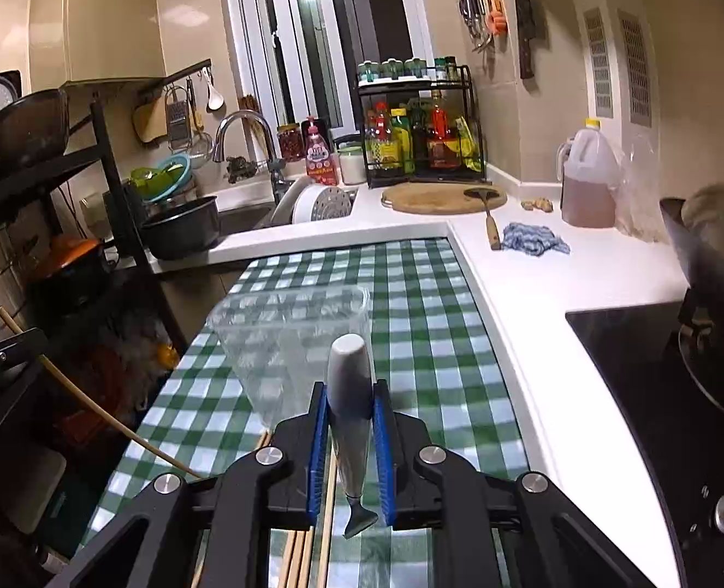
(1) which one closer to camera, point (x=247, y=425) or point (x=274, y=105)? Tell me briefly.
Solution: Should be point (x=247, y=425).
(2) Checking: how far is point (x=278, y=266) from my camera right now? Answer in cm. No need to be exact. Tell me briefly.
Solution: Depth: 75 cm.
(3) Let me know the depth of point (x=468, y=315). Answer in cm. No need to be exact. Tell me briefly.
Solution: Somewhere near 50 cm.
(4) Depth reading at point (x=210, y=334)? Answer in cm. No need to be exact. Answer in a sentence.
Solution: It's 55 cm away.
(5) How far away from the viewer does point (x=226, y=558) sit? Answer in cm. No need to be exact. Tell me briefly.
Solution: Somewhere near 4 cm.
(6) What's the straight distance from point (x=247, y=425) over to point (x=274, y=105)? Answer in cm. No need to be exact. Answer in a sentence.
Solution: I'd say 132 cm.
(7) Distance between point (x=226, y=558) and point (x=412, y=202) please
Answer in cm. No need to be exact. Tell me briefly.
Solution: Estimated: 84 cm.
(8) What's the camera's distance to point (x=412, y=202)? Answer in cm. No need to be exact. Tell me briefly.
Solution: 81 cm or so.
